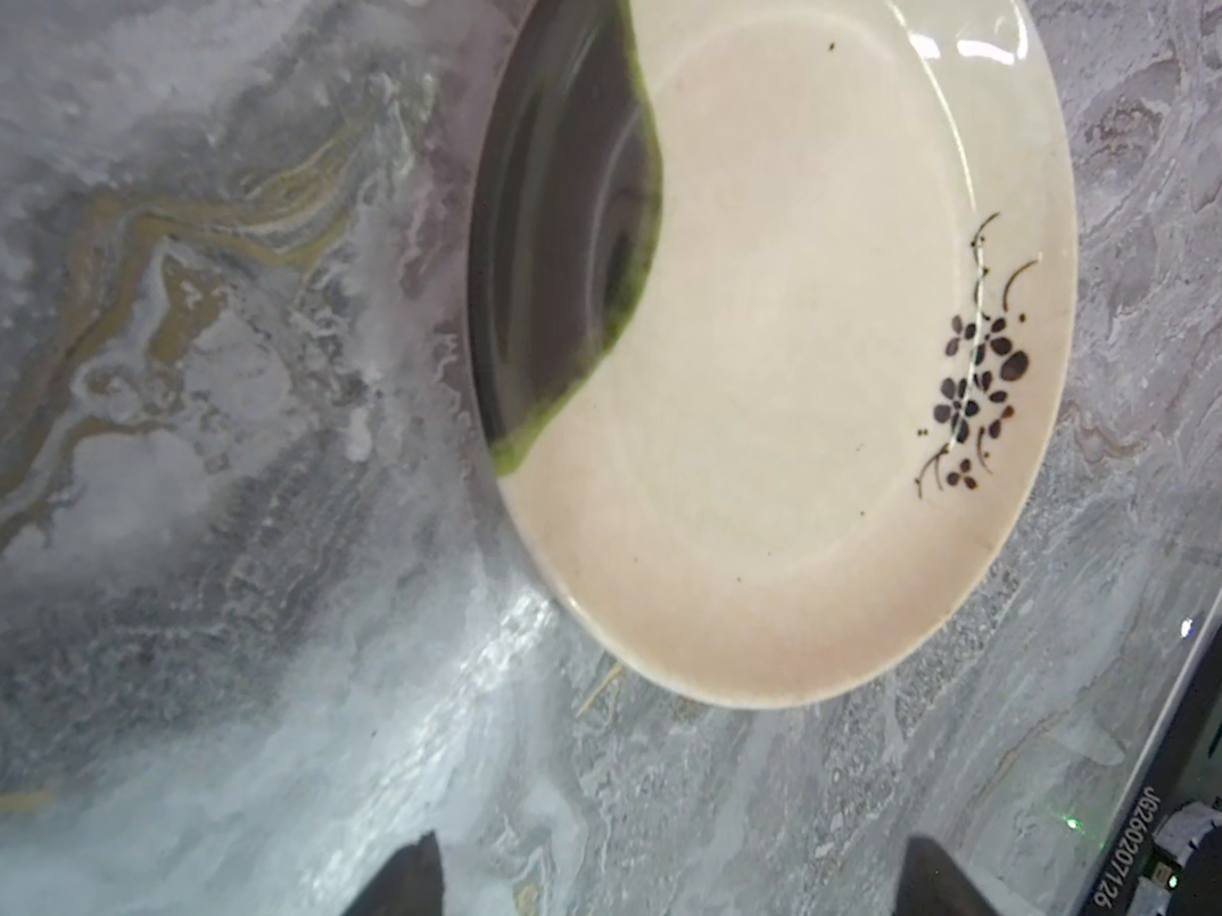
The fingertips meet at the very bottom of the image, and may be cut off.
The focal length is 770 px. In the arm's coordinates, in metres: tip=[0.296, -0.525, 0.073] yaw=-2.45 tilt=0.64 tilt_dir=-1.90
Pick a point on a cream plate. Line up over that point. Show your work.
Cream plate: pixel (773, 264)
Going straight down, the gripper lands at: (499, 702)
Gap right in the image: about 0.059 m
Gap up in the image: about 0.074 m
Image right, in the arm's axes = (cos(yaw), sin(yaw)) = (cos(-2.45), sin(-2.45)) = (-0.770, -0.638)
Image up, in the arm's axes = (-sin(yaw), cos(yaw)) = (0.638, -0.770)
Move = gap right * image right + gap up * image up = 0.059 * (-0.770, -0.638) + 0.074 * (0.638, -0.770) = (0.002, -0.095) m
New position = tip + move = (0.296, -0.525) + (0.002, -0.095) = (0.298, -0.620) m
Length of the move = sqrt(0.002^2 + (-0.095)^2) = 0.095 m
Already lined up (within 0.02 m)? 0.095 >= 0.02, so no
